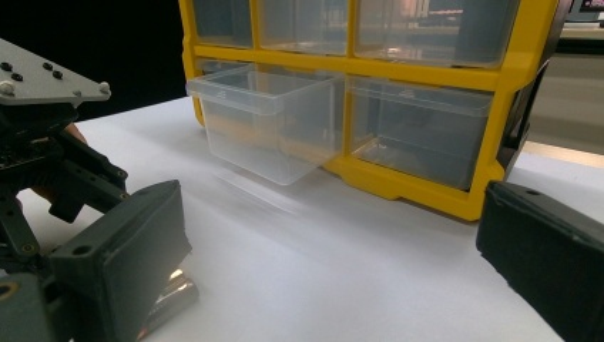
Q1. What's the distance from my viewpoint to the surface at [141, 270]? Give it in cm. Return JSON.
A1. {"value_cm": 6.7}

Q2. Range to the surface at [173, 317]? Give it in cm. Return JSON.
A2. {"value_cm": 18.6}

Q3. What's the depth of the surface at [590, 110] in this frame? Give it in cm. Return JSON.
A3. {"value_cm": 72.5}

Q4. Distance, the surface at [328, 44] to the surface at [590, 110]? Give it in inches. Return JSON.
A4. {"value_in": 31.0}

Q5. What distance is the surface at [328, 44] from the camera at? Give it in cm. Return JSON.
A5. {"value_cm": 29.1}

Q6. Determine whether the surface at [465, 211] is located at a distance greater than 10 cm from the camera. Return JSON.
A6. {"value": true}

